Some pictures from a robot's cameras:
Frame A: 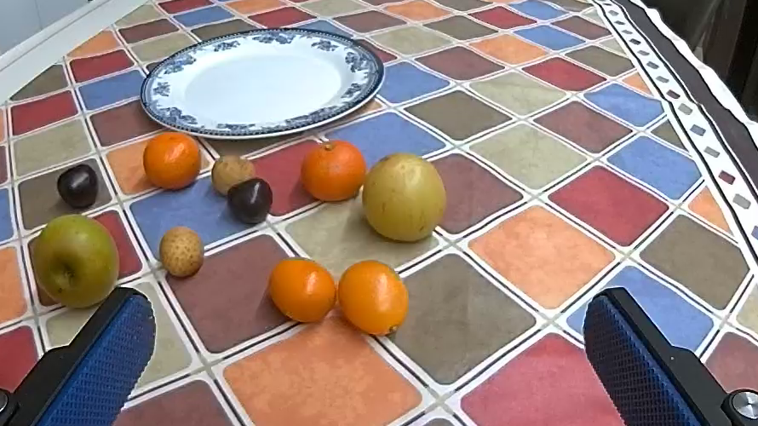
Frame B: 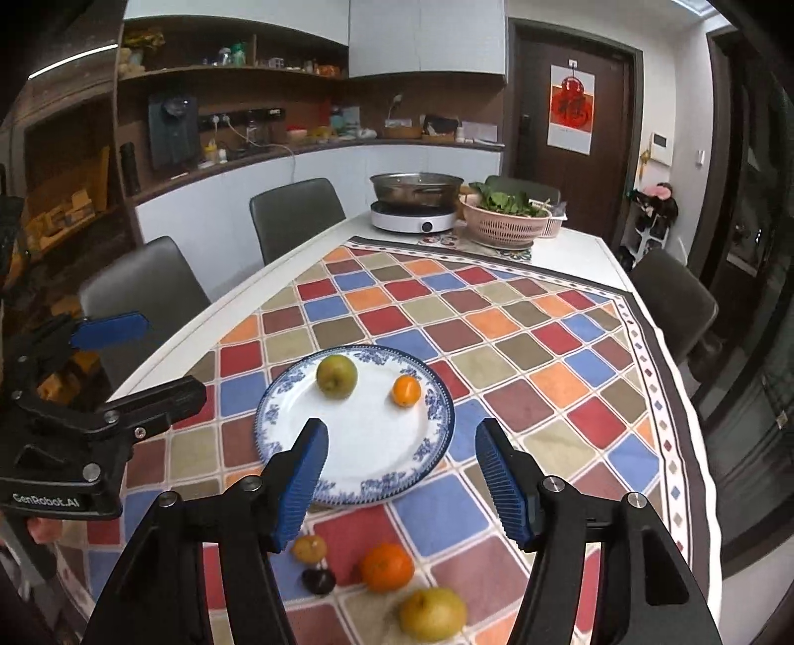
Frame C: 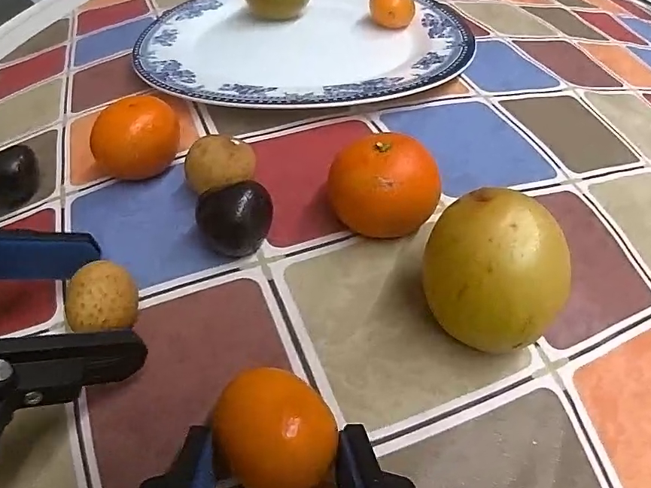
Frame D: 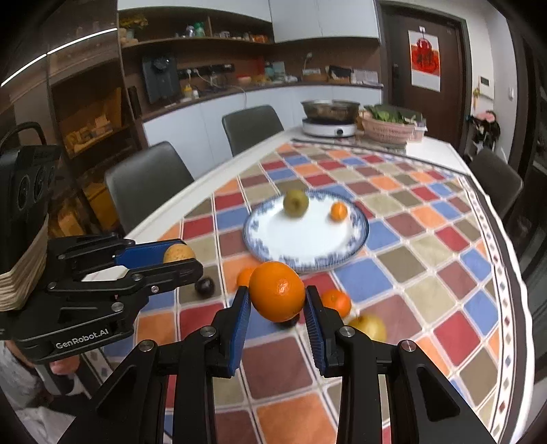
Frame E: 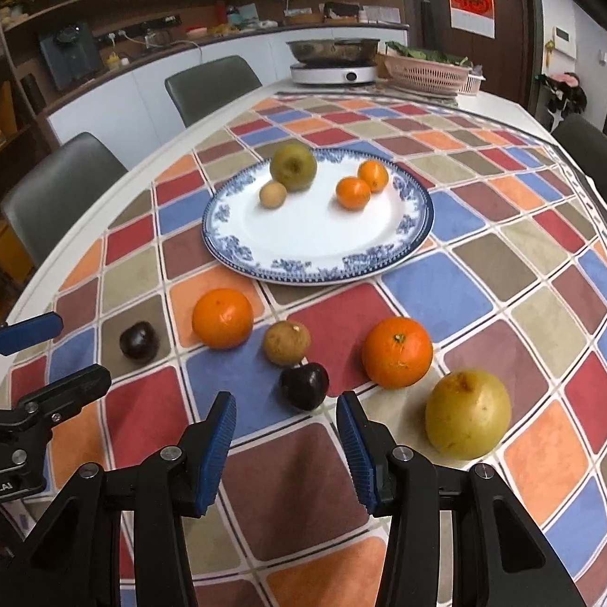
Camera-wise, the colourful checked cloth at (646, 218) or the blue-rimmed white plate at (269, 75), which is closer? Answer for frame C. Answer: The colourful checked cloth.
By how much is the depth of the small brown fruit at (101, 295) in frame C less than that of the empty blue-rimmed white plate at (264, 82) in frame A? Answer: 332 millimeters.
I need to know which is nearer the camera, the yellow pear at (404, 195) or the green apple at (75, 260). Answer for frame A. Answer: The green apple.
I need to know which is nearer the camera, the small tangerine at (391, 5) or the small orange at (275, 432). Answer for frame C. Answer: The small orange.
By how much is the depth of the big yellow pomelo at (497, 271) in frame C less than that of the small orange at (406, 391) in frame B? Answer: 214 millimeters.
